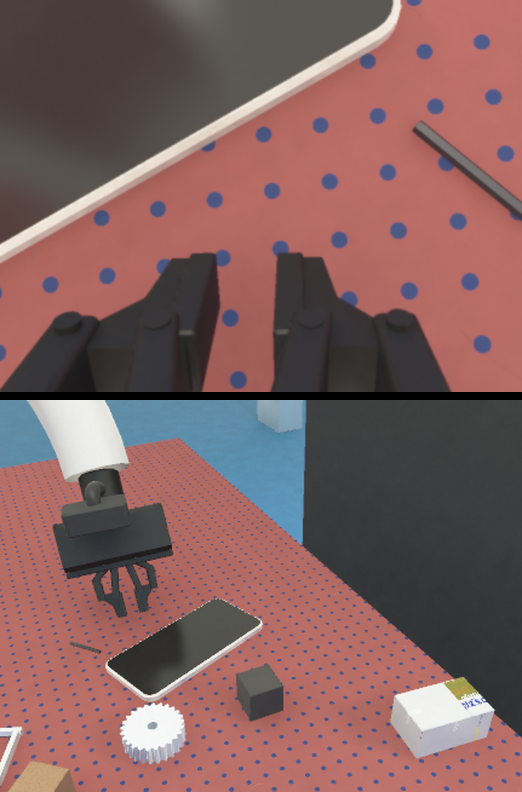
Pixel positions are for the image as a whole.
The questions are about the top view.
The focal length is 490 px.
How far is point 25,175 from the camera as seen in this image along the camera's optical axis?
4.93 inches

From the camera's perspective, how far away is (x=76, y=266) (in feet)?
0.425

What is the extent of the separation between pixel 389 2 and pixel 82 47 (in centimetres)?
7.8

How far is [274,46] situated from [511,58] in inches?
2.42

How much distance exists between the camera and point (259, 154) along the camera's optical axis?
0.126m

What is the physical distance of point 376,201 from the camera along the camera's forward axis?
0.398 feet

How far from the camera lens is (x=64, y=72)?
0.127 m

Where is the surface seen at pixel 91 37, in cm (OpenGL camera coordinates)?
(-4.3, 4.1, -12.7)

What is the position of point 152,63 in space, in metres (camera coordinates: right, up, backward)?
(-0.027, 0.033, -0.124)

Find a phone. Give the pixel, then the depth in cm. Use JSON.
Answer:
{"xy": [114, 57], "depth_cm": 12.6}

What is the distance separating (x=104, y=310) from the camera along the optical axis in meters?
0.127

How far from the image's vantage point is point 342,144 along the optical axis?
0.124 meters

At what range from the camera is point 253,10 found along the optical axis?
0.401 feet
